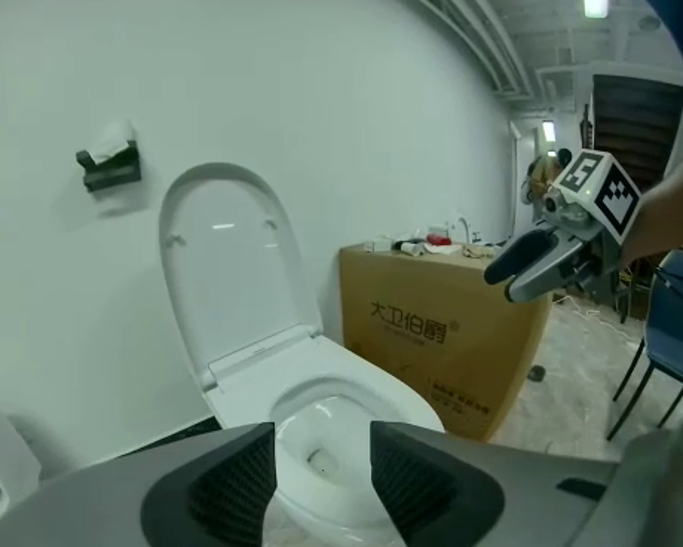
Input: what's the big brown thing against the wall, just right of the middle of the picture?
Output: a large cardboard box
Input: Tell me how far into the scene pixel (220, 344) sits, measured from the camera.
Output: 51.8 cm
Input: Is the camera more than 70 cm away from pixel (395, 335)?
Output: Yes
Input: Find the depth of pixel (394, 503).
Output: 6.0 cm
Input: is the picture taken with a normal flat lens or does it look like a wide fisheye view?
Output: wide fisheye view
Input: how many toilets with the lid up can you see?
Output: there's just one toilet with its lid up.
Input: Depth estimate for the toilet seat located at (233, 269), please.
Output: 56.7 cm
